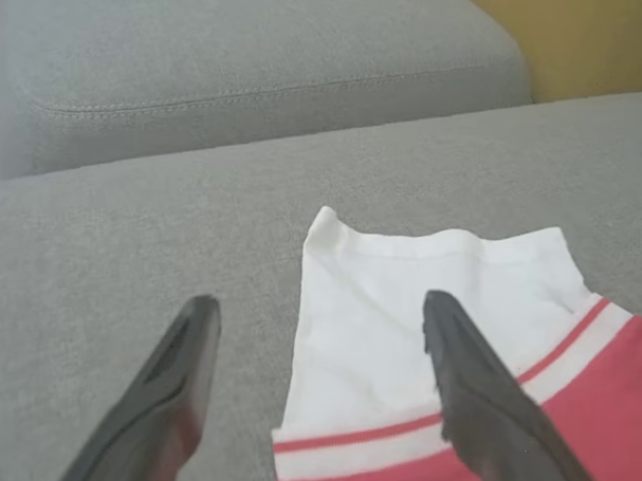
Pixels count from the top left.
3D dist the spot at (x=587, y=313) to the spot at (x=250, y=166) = 8 in
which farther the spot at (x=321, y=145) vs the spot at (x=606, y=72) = the spot at (x=606, y=72)
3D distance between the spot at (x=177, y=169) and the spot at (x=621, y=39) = 20 in
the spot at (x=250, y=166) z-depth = 13 in
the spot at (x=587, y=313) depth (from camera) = 9 in
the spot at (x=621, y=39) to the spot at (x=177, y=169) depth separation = 10 in
